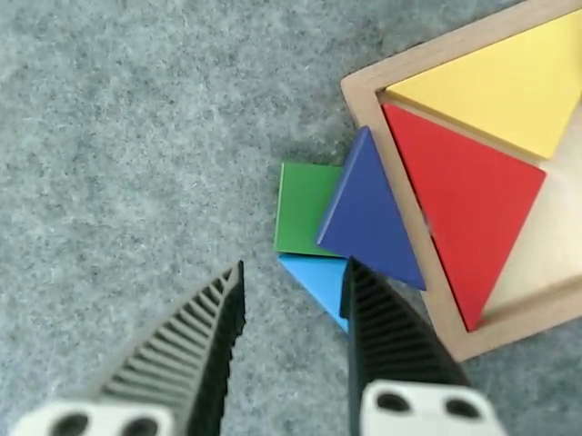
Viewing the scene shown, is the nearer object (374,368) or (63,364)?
(374,368)

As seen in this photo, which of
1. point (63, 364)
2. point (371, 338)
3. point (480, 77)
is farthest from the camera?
point (63, 364)

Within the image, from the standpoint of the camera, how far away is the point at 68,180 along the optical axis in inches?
7.11

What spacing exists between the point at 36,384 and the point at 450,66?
214 mm

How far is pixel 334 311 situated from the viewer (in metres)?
0.160

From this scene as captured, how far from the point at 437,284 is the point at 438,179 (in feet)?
0.129

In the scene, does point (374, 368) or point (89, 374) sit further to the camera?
point (89, 374)

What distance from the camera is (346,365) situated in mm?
167

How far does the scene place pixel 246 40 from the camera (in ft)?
0.572

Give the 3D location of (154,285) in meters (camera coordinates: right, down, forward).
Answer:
(-0.053, 0.030, 0.175)

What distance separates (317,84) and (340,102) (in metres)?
0.012

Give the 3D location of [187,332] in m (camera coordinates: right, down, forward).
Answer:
(-0.022, 0.028, 0.097)

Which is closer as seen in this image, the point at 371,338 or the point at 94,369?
the point at 371,338

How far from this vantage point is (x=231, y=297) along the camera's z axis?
112 millimetres

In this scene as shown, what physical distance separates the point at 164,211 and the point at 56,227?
48 millimetres

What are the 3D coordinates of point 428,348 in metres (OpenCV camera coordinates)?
(0.034, 0.031, 0.096)

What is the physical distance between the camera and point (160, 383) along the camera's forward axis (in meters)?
0.082

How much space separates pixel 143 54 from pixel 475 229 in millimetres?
154

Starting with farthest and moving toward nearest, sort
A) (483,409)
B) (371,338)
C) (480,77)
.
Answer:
(480,77) > (371,338) > (483,409)

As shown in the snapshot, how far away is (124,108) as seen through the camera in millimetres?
180

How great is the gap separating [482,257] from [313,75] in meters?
0.097

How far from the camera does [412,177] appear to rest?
154 mm

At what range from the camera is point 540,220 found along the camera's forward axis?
0.154m
